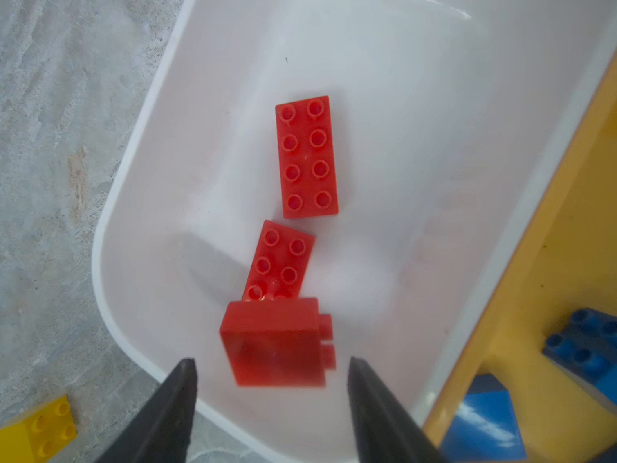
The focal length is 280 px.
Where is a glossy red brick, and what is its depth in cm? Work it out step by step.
Pixel: (307, 172)
Edges: (302, 100), (311, 216)
Size in the image = sqrt((311 - 302)^2 + (216 - 100)^2) = 116 px
Physical size: about 6.3 cm
Distance from the camera = focal length * physical size / size in the image = 280 * 6.3 / 116 = 15.2 cm
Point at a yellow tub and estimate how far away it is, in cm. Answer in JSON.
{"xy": [599, 255], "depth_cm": 14.2}
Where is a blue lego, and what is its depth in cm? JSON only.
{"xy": [482, 436], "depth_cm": 13.9}
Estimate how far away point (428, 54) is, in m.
0.161
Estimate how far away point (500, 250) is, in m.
0.098
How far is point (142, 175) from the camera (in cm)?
14.3
